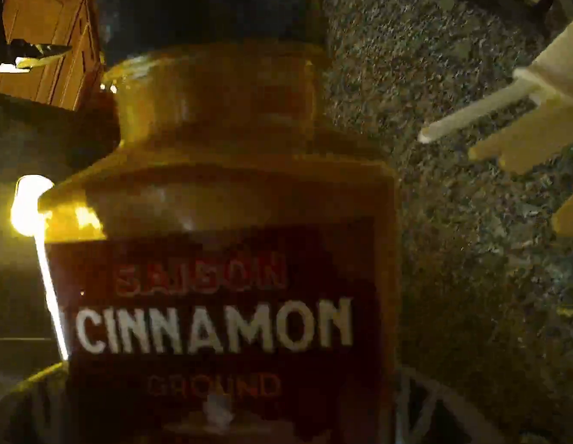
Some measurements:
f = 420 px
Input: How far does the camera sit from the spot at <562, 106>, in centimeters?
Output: About 14.0 cm.
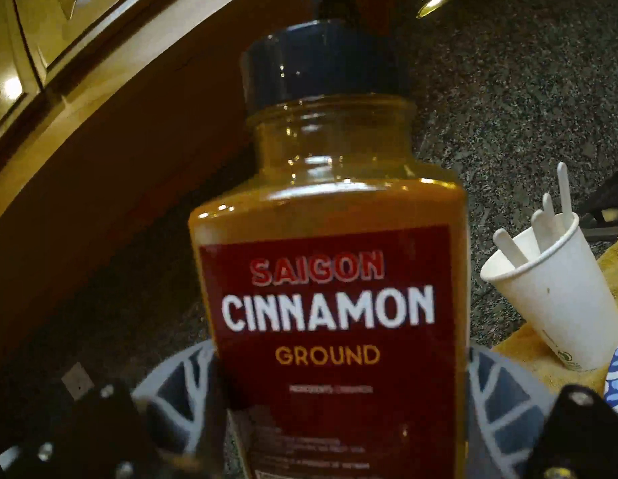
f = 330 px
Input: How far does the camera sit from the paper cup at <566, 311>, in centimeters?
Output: About 19.4 cm.
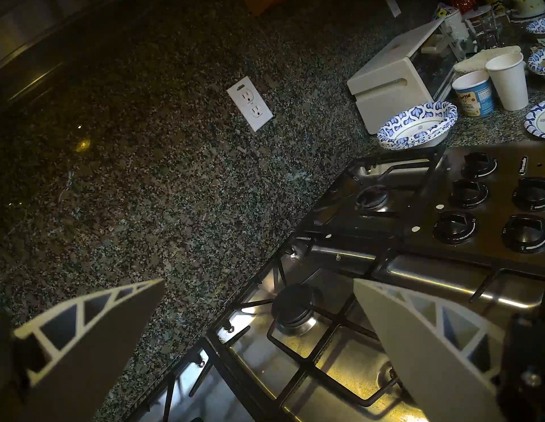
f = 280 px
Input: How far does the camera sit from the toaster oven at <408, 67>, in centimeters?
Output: About 63.5 cm.
